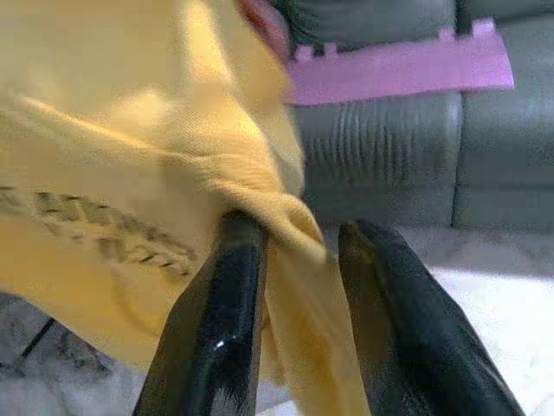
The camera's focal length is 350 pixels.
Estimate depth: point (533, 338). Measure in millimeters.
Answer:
779mm.
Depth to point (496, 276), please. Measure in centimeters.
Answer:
88.9cm.
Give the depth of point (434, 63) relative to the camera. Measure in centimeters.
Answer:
86.0cm.
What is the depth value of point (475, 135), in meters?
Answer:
0.747m.
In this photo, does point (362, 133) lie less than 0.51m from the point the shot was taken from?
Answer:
No.
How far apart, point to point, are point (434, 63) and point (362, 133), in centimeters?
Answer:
26.7cm.
